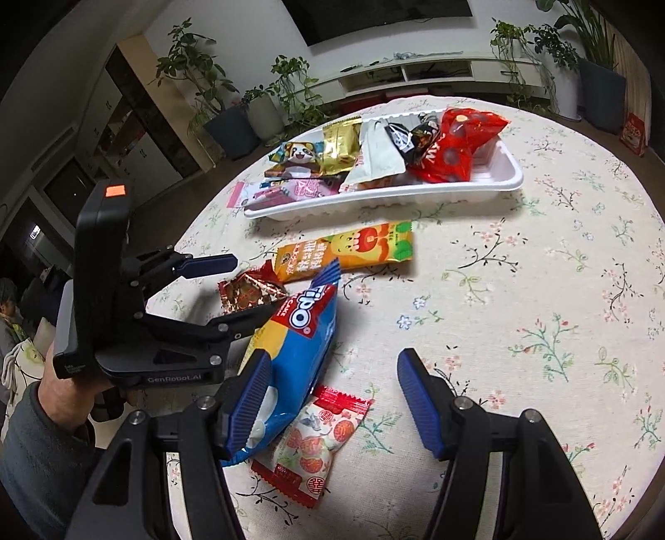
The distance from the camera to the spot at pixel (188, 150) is 229.6 cm.
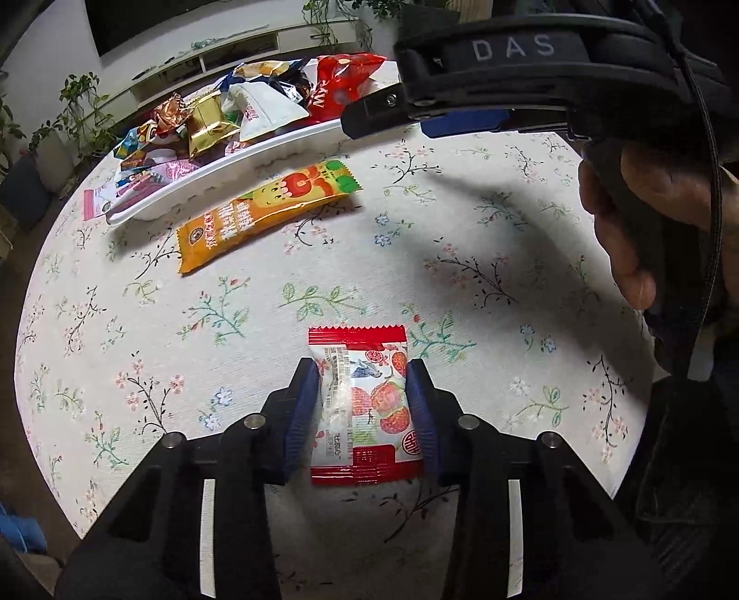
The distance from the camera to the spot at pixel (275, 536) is 8.6 cm.
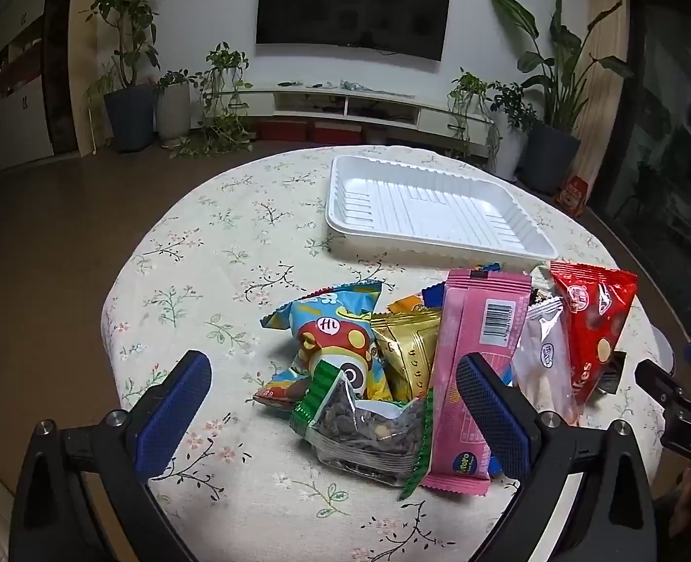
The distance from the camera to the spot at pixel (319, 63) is 175.8 cm.
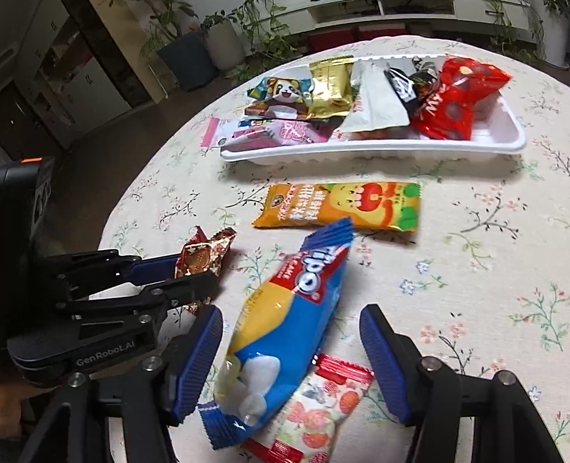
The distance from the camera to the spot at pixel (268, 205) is 22.0 cm.
